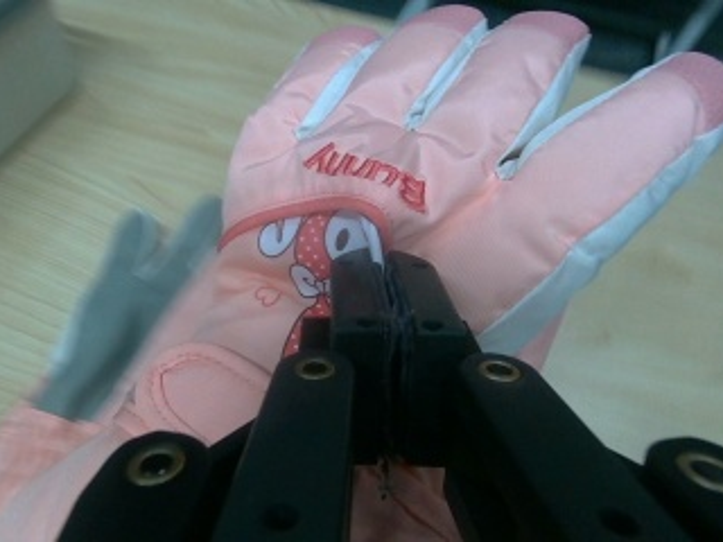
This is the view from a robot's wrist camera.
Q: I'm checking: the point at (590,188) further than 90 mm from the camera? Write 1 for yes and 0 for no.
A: 1
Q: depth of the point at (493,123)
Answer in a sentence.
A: Looking through the camera, the point at (493,123) is about 131 mm away.
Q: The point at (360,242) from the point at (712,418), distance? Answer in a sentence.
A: The point at (360,242) and the point at (712,418) are 245 mm apart.
